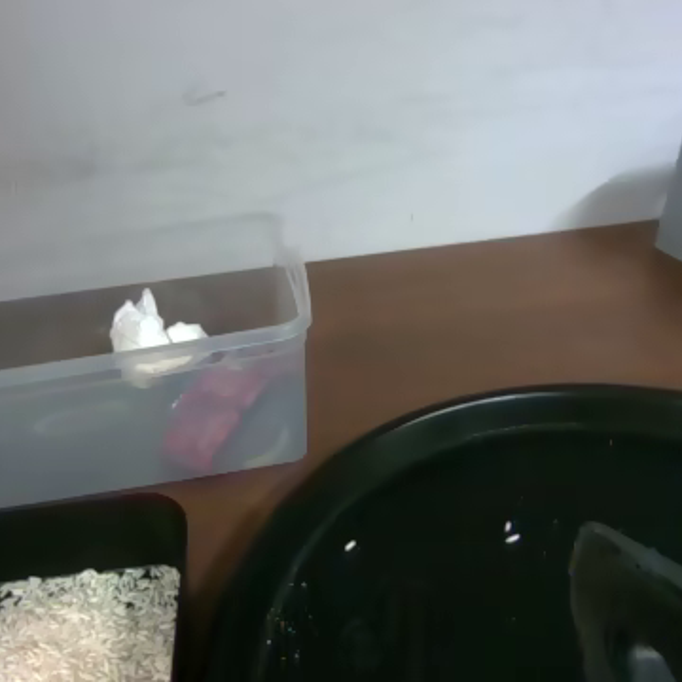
The left/right gap between the gripper fingers and the round black tray seen at (574, 493) measures 0.16 meters to the right.
The remaining forward travel before the fingers are even with the round black tray seen at (574, 493) is 0.18 meters.
